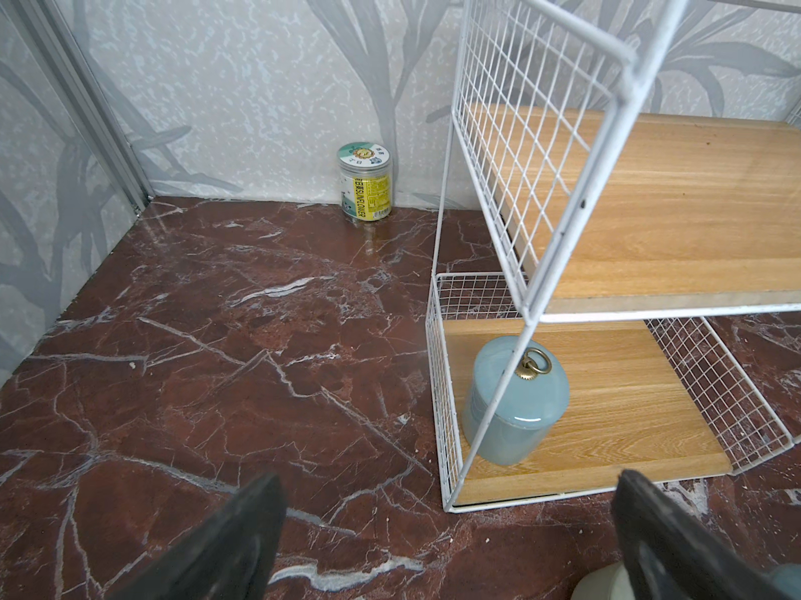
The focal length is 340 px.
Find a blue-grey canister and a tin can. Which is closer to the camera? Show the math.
Blue-grey canister: at (534, 403), depth ~ 26.1 cm
Tin can: at (364, 157), depth ~ 50.0 cm
Compare the depths: 26.1 < 50.0
Closer to the camera: blue-grey canister
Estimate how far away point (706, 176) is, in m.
0.205
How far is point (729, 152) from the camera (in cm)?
23.4
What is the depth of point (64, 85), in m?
0.410
